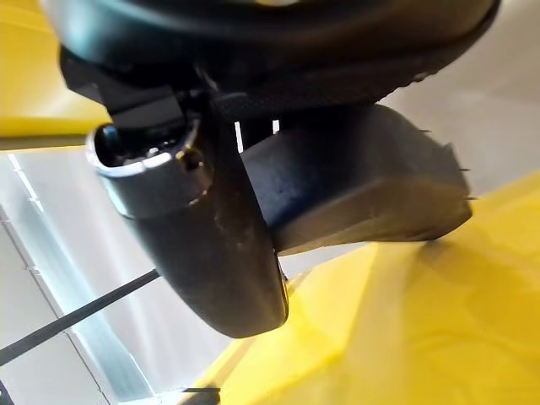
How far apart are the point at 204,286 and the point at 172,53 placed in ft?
0.186

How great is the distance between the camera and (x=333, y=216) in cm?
9.2

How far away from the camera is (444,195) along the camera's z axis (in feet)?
0.429

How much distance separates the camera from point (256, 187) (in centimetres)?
9.6

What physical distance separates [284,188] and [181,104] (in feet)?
0.158

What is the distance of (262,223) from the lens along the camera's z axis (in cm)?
7.6

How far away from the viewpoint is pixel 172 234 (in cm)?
6.1

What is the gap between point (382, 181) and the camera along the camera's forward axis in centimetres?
9.1

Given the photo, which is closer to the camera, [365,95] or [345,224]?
[365,95]

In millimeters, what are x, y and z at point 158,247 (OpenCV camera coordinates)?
(-27, 10, 63)

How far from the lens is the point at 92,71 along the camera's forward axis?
49 millimetres

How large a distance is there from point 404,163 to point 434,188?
0.033 metres

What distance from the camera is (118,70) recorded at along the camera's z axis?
50 millimetres

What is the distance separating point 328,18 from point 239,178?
0.125 ft

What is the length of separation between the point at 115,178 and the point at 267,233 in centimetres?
4.3

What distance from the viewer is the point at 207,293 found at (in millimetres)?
74

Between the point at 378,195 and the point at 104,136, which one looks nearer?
the point at 104,136

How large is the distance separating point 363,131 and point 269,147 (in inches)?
1.50

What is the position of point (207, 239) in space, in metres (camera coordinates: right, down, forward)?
(-0.015, 0.007, 0.064)

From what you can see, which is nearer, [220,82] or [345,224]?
[220,82]

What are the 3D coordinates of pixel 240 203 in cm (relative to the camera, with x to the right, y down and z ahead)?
(-0.7, -0.1, 6.6)
